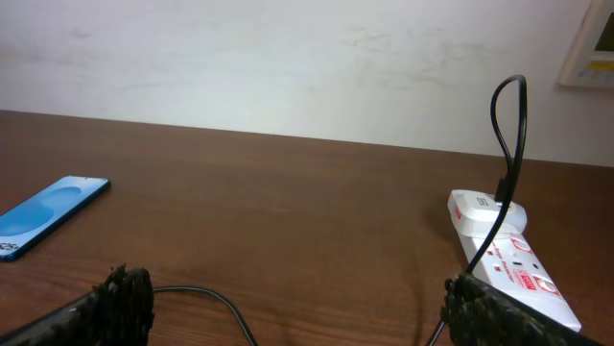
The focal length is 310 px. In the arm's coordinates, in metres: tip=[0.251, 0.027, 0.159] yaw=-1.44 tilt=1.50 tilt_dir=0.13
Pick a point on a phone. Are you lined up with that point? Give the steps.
Phone: at (36, 216)
Spot straight below the gripper: below the picture
Offset right in the picture ~ -0.321 m
Offset up in the picture ~ 0.234 m
Picture right, in the arm's axes = (cos(yaw), sin(yaw)) = (cos(-1.44), sin(-1.44)) = (0.130, -0.991)
Picture up, in the arm's axes = (-sin(yaw), cos(yaw)) = (0.991, 0.130)
Move = offset right * picture right + offset up * picture up = -0.321 * (0.130, -0.991) + 0.234 * (0.991, 0.130) = (0.190, 0.349) m
Goal = tip + move = (0.251, 0.027) + (0.190, 0.349) = (0.441, 0.376) m
Length of the move = sqrt(0.190**2 + 0.349**2) = 0.397 m
Lined up (within 0.02 m)? 0.397 >= 0.02, so no
